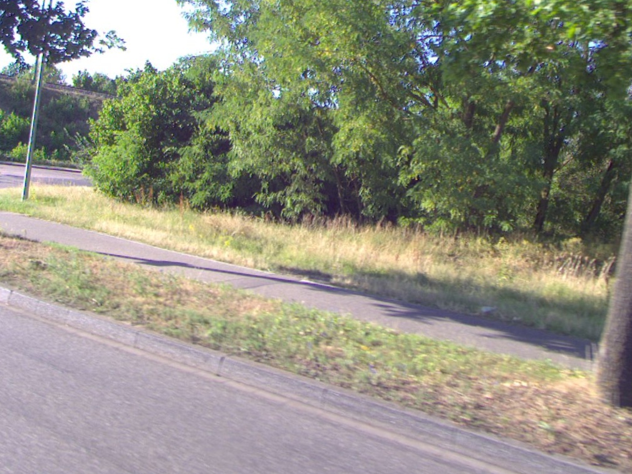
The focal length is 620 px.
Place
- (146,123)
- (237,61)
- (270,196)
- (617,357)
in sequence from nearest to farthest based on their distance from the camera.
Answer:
(617,357) < (237,61) < (270,196) < (146,123)

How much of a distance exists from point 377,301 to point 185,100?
14.8 m

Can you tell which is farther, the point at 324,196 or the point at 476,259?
the point at 324,196

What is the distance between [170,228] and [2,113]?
131 ft

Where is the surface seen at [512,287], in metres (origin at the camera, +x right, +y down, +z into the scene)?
(3.86, 0.94, 12.58)

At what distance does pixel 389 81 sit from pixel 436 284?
556 cm

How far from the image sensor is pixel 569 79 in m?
7.30

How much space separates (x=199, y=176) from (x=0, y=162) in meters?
26.9

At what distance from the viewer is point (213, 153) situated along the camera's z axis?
67.1 ft

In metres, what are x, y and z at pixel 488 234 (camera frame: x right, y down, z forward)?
(4.37, -0.07, 16.11)

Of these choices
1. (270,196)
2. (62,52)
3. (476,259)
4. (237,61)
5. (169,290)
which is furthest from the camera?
(270,196)

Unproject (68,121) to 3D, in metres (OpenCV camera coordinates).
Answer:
(-20.68, -9.23, 49.90)

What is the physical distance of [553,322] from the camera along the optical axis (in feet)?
28.6

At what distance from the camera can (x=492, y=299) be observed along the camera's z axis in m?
9.96

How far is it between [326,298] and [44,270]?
12.5 ft

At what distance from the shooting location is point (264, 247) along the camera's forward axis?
44.1 ft

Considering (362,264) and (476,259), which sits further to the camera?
(476,259)

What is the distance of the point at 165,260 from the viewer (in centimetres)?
1044

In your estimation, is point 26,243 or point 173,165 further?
point 173,165

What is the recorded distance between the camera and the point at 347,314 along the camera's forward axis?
783 centimetres

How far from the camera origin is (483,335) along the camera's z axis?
7.63 m

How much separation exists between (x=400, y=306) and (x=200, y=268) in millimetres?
3339

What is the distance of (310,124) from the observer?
2017 cm
